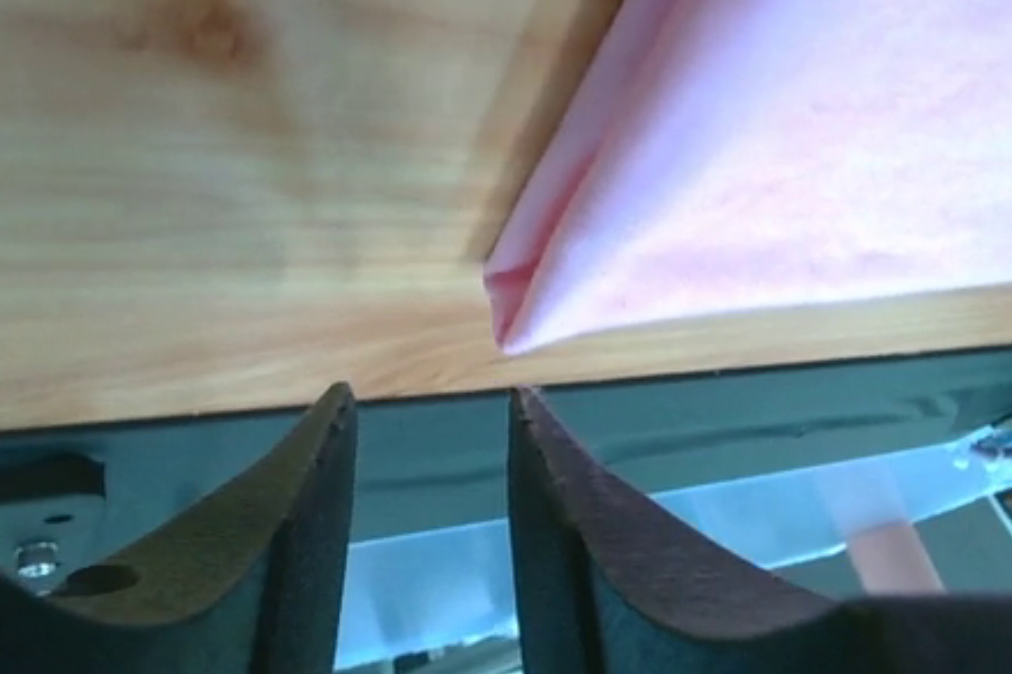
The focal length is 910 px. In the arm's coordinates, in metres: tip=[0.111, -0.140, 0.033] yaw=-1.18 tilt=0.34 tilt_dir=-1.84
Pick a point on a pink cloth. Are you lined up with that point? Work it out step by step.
Pink cloth: pixel (874, 75)
Where the gripper would land: (389, 265)
Offset right in the picture ≈ 0.073 m
Offset up in the picture ≈ 0.039 m
Picture right, in the arm's axes = (cos(yaw), sin(yaw)) = (cos(-1.18), sin(-1.18)) = (0.381, -0.925)
Picture up, in the arm's axes = (-sin(yaw), cos(yaw)) = (0.925, 0.381)
Move = offset right * picture right + offset up * picture up = 0.073 * (0.381, -0.925) + 0.039 * (0.925, 0.381) = (0.064, -0.053) m
Goal = tip + move = (0.111, -0.140) + (0.064, -0.053) = (0.175, -0.193) m
Distance to move = sqrt(0.064^2 + (-0.053)^2) = 0.083 m
Lined up (within 0.02 m)? 0.083 >= 0.02, so no
